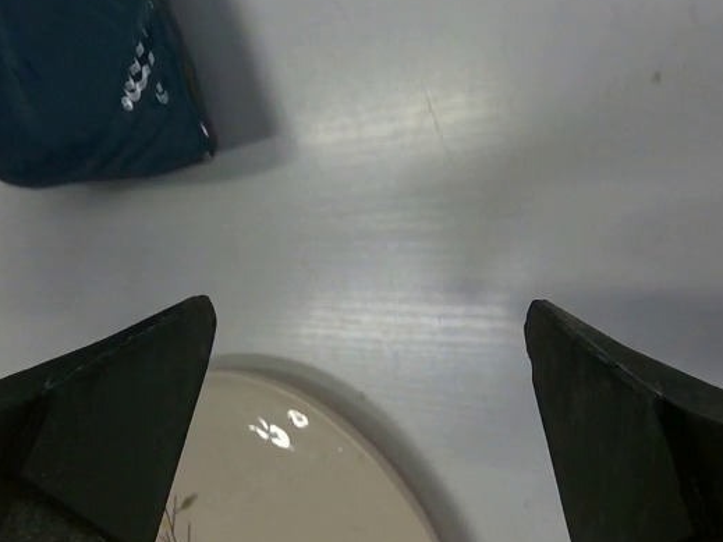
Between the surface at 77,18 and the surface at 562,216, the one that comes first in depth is the surface at 562,216.
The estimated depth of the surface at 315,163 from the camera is 0.222m.
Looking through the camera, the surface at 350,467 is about 0.241m away.
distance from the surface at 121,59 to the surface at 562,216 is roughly 0.185m
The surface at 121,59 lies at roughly 0.224m from the camera.
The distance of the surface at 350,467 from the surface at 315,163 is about 0.130m.
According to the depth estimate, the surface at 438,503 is 0.225m from the camera.
